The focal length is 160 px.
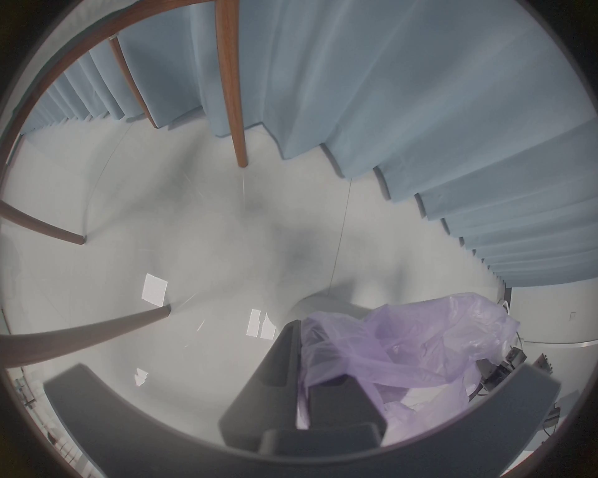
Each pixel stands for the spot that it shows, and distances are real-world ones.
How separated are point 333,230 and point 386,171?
259 mm

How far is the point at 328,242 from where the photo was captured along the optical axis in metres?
0.429

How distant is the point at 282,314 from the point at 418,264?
0.510m

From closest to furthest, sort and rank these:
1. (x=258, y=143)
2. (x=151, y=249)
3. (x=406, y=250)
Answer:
(x=151, y=249), (x=258, y=143), (x=406, y=250)

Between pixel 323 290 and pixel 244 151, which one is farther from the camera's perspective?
pixel 323 290

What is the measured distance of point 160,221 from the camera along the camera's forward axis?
327 millimetres

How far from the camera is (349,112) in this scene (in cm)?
30.1

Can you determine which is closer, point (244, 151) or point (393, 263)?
point (244, 151)

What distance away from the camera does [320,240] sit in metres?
0.424

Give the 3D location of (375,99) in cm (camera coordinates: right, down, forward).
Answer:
(14.7, -26.8, 22.9)

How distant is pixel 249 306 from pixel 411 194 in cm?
54.1

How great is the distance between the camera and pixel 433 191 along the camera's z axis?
45.7 centimetres

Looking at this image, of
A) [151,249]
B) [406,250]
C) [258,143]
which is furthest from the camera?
[406,250]

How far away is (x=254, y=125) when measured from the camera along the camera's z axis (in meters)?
0.416

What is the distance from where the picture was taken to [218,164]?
38.0cm

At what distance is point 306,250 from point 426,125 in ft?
1.357

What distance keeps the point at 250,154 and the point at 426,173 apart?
0.473m

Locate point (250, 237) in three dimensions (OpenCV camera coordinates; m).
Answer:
(-0.117, -0.005, 0.381)

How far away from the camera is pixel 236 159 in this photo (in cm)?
39.4

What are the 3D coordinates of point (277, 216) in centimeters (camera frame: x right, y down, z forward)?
(-5.2, -5.8, 40.4)

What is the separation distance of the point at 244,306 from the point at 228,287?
59 mm

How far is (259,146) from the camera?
41.5cm

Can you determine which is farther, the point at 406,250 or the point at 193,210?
the point at 406,250
